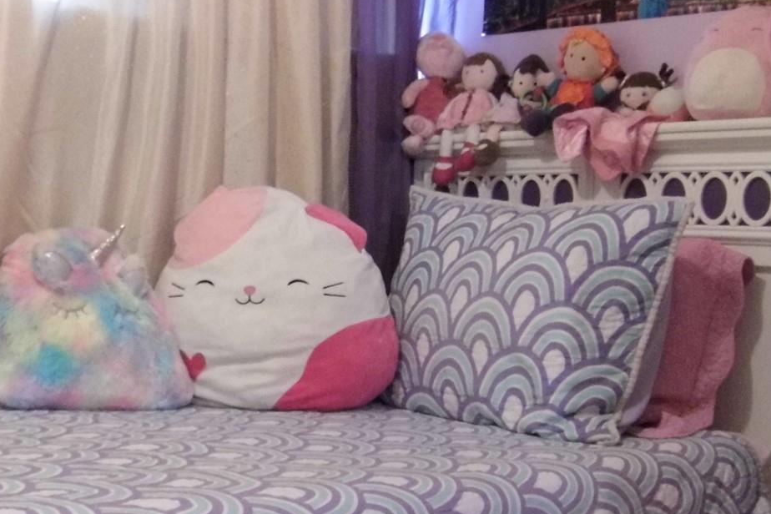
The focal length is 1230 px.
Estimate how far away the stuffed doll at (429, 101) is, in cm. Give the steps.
Edges: (447, 34), (410, 155)
True size ~ 28.1 cm
Apparent size = sqrt((447 - 410)**2 + (155 - 34)**2) = 127 px
Distance from the camera = focal length * true size / apparent size = 1230 * 28.1 / 127 = 272.1 cm
